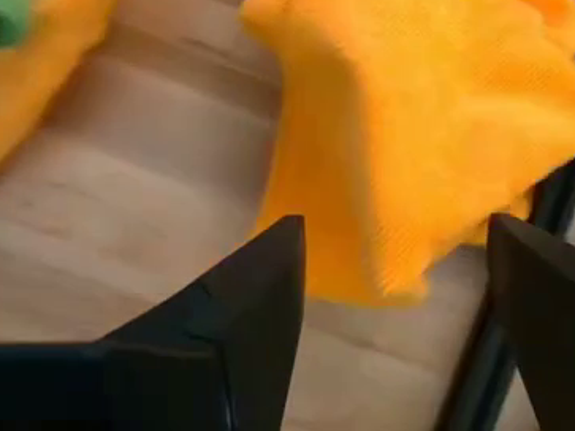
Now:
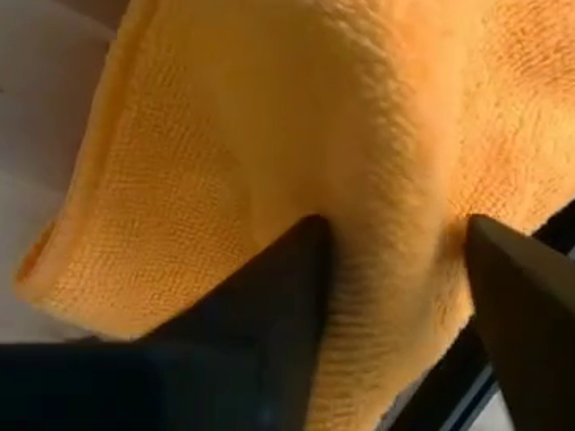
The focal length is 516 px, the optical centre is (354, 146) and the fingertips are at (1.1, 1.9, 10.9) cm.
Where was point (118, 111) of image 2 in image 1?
[282, 153]
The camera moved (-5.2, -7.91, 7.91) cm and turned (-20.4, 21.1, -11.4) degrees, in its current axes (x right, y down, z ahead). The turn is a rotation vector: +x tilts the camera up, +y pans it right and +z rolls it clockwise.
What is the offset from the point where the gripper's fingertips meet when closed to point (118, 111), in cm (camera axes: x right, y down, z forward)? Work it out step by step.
Same point in image 1: (282, 153)
Lens distortion: small
With the camera's turn undone = (282, 153) rotated by (20.4, -21.1, 11.4) degrees = (74, -92)
Parallax in y = -92 − 111 = -203 px
Pixels from centre = -92 − 146 = -238 px
Depth = (focal length × move down − pixels from centre × move ahead) ÷ parallax = (516 × (-7.91) − (-238) × 7.91) ÷ (-203) = (-4081.56 − (-1882.58)) ÷ (-203) = -2198.98 ÷ (-203) = 10.8 cm
Right of the camera = (x − centre x) × depth ÷ focal length = (118 − 354) × 10.8 ÷ 516 = -4.9 cm
Down from the camera = (y − centre y) × depth ÷ focal length = (111 − 146) × 10.8 ÷ 516 = -0.7 cm
Offset = (right, down, depth) − fingertips = (-4.9, -0.7, 10.8) − (1.1, 1.9, 10.9) = (-6.0, -2.6, -0.1) cm
If I closed now, would that point be between the fingertips? no
